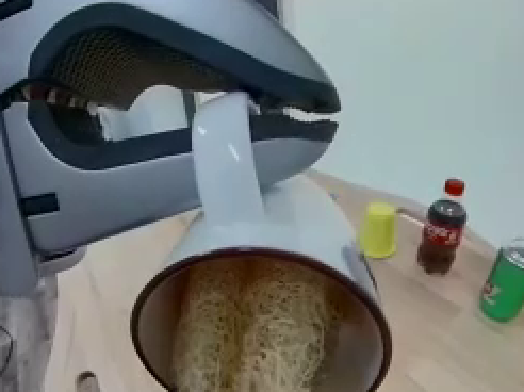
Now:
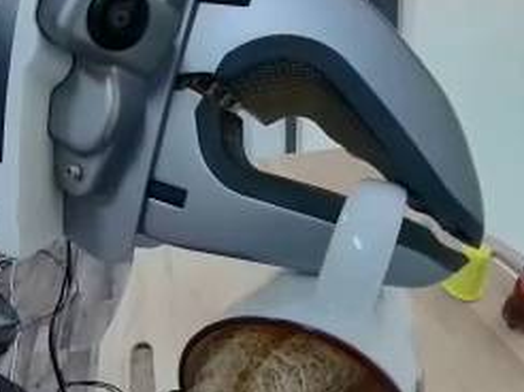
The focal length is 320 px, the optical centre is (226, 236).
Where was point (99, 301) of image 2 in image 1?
[37, 343]
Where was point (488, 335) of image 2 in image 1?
[410, 284]
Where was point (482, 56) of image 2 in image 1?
[360, 31]
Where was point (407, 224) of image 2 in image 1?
moved
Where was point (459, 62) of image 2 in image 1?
[339, 41]
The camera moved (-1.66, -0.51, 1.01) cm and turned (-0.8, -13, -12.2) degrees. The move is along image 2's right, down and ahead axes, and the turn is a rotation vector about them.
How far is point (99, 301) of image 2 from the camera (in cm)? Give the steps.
In image 1: (37, 343)
Lens distortion: too large to triangulate
Estimated depth: about 172.7 cm
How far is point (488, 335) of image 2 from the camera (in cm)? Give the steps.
In image 1: (410, 284)
Lens distortion: too large to triangulate
Estimated depth: about 38.6 cm
